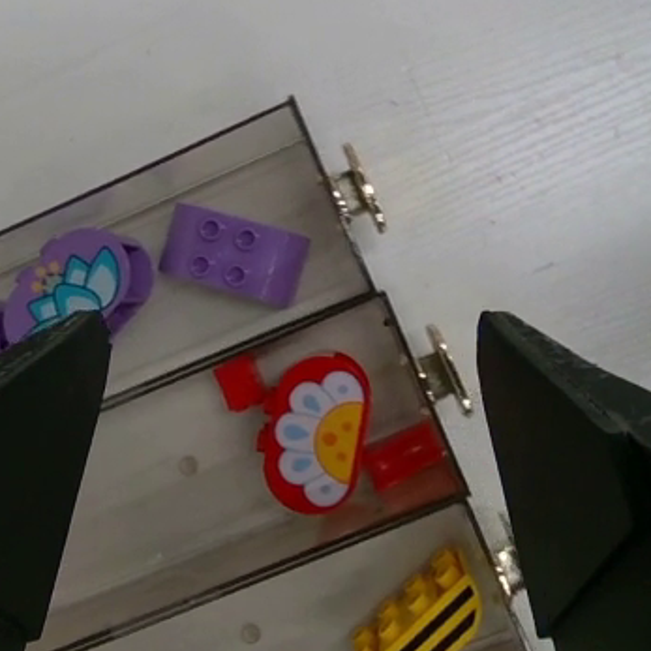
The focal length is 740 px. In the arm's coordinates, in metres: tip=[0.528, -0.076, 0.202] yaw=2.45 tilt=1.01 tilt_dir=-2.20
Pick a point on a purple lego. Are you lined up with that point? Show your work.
Purple lego: pixel (227, 254)
Going straight down, the gripper lands at: (342, 331)
Gap right in the image ≈ -0.047 m
Gap up in the image ≈ 0.033 m
Image right, in the arm's axes = (cos(yaw), sin(yaw)) = (cos(2.45), sin(2.45)) = (-0.770, 0.638)
Image up, in the arm's axes = (-sin(yaw), cos(yaw)) = (-0.638, -0.770)
Move = gap right × image right + gap up × image up = -0.047 × (-0.770, 0.638) + 0.033 × (-0.638, -0.770) = (0.015, -0.055) m
New position = tip + move = (0.528, -0.076) + (0.015, -0.055) = (0.543, -0.131) m
Length of the move = √(0.015² + (-0.055)²) = 0.057 m
Lined up (within 0.02 m)? 0.057 ≥ 0.02, so no
